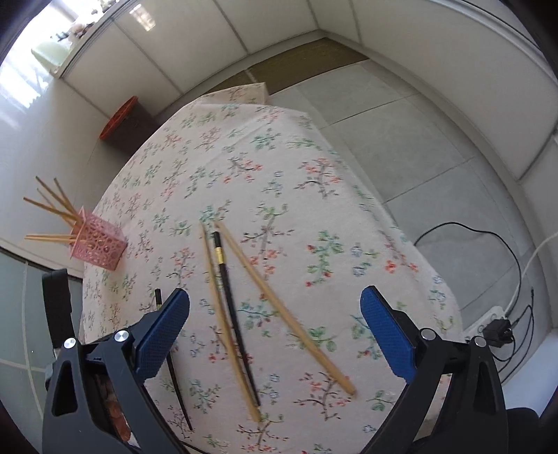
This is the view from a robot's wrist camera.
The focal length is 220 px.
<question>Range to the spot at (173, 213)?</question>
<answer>Approximately 0.298 metres.</answer>
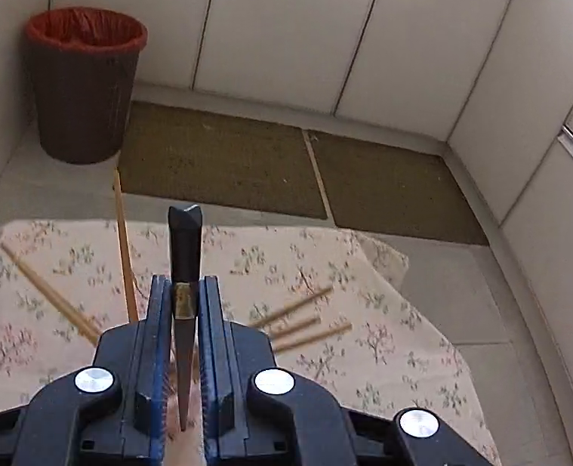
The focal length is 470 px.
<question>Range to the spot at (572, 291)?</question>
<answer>Approximately 0.886 metres.</answer>
